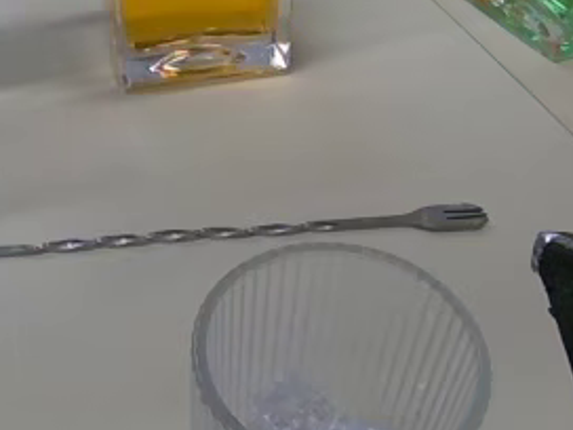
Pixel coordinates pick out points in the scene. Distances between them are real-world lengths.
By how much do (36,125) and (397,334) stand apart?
0.772 feet

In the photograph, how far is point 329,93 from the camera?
427 millimetres

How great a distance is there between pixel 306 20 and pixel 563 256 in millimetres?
394

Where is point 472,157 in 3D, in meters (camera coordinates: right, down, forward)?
(0.085, -0.027, 0.397)

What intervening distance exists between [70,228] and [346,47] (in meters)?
0.198

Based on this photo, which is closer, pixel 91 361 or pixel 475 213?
pixel 91 361

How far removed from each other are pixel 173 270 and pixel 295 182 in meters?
0.076

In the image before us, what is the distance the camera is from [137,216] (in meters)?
0.347

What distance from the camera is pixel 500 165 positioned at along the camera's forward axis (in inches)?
15.46

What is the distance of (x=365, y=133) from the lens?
0.403 m

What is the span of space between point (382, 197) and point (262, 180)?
0.173 feet

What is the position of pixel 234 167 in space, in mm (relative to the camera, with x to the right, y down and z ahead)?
(-24, -22, 376)

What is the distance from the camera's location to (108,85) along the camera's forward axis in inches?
16.30

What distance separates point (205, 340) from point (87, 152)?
8.13 inches

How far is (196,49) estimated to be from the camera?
0.413 metres

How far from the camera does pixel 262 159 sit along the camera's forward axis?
15.06 inches

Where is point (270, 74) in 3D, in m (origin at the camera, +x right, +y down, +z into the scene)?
(-0.009, -0.073, 0.434)

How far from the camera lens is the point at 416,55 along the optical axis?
457 millimetres

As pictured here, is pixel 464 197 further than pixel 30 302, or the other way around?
pixel 464 197

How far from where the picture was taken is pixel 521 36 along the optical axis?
47.3 centimetres
